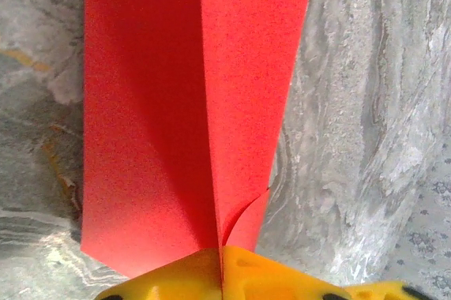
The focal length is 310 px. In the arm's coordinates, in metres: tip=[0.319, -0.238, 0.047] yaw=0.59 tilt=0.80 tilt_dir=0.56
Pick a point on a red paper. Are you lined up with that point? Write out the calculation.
Red paper: pixel (165, 114)
Spot straight below the gripper: (164, 221)
Gap right in the image ≈ 0.005 m
Gap up in the image ≈ 0.039 m
Image right, in the arm's axes = (cos(yaw), sin(yaw)) = (cos(0.59), sin(0.59)) = (0.831, 0.556)
Image up, in the arm's axes = (-sin(yaw), cos(yaw)) = (-0.556, 0.831)
Move = gap right × image right + gap up × image up = 0.005 × (0.831, 0.556) + 0.039 × (-0.556, 0.831) = (-0.018, 0.035) m
New position = tip + move = (0.319, -0.238) + (-0.018, 0.035) = (0.301, -0.203) m
Distance to move = √((-0.018)² + 0.035²) = 0.039 m
Lined up (within 0.02 m)? 0.039 ≥ 0.02, so no
